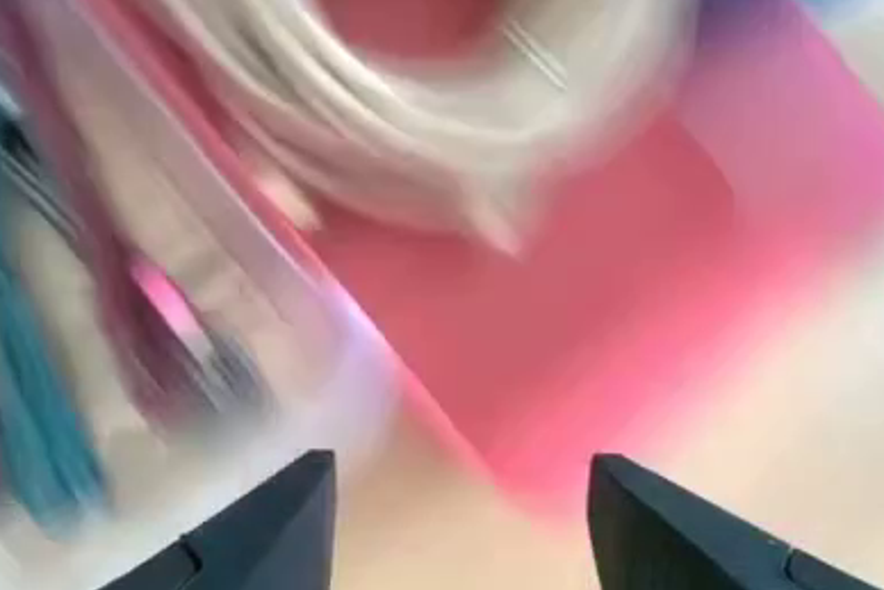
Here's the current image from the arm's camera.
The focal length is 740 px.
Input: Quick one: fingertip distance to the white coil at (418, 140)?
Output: From the end effector fingertips to the white coil at (418, 140) it is 148 mm.
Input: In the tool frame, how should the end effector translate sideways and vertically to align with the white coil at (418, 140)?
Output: In gripper coordinates, pointing the fingers straight at the white coil at (418, 140) calls for a shift of 3 mm left and 40 mm up.
